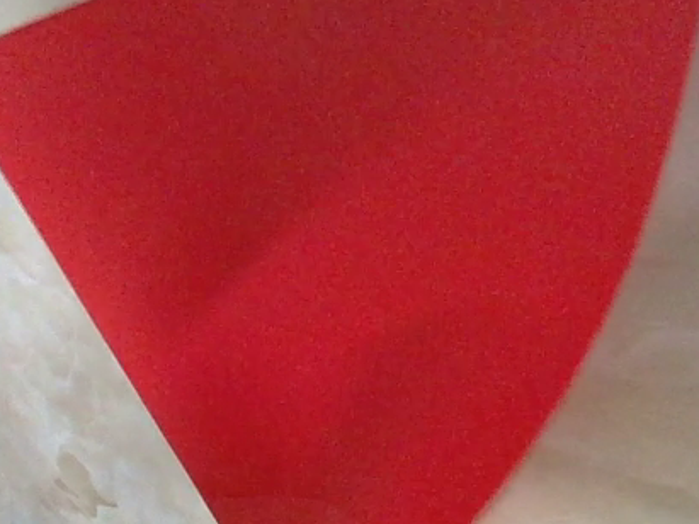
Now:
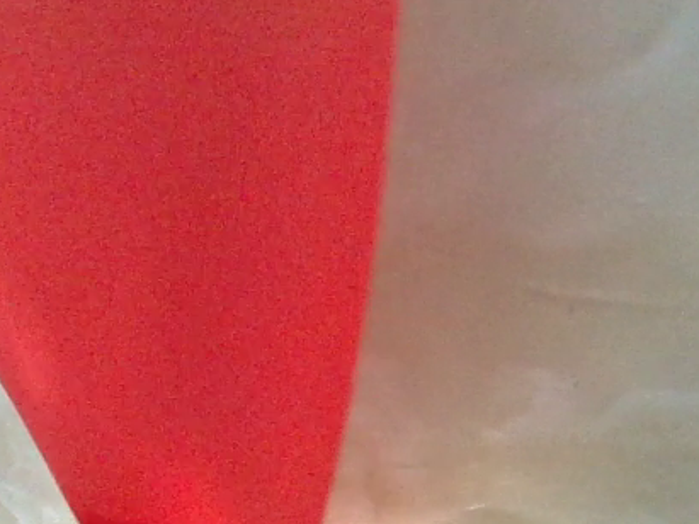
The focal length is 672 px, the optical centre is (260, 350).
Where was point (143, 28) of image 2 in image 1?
[257, 26]
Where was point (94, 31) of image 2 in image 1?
[213, 28]
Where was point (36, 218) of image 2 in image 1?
[144, 189]
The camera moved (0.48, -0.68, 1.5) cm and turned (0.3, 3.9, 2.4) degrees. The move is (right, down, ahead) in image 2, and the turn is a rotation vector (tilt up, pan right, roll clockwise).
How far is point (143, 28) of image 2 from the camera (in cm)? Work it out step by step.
Match in image 1: (257, 26)
Lens distortion: small
Without the rotation = (257, 26) rotated by (-0.3, -3.9, -2.4) degrees = (198, 31)
Disparity in x = 198 - 143 = 55 px
Pixels from centre = 198 - 260 = -62 px
Depth = (focal length * move right - pixels from centre * move ahead) / disparity = (672 * 0.48 - (-62) * 1.5) / 55 = (322.56 - (-93)) / 55 = 415.56 / 55 = 7.6 cm
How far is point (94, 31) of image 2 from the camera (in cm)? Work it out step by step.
Match in image 1: (213, 28)
Lens distortion: small
Without the rotation = (213, 28) rotated by (-0.3, -3.9, -2.4) degrees = (153, 33)
Disparity in x = 153 - 94 = 59 px
Pixels from centre = 153 - 260 = -107 px
Depth = (focal length * move right - pixels from centre * move ahead) / disparity = (672 * 0.48 - (-107) * 1.5) / 59 = (322.56 - (-160.5)) / 59 = 483.06 / 59 = 8.2 cm
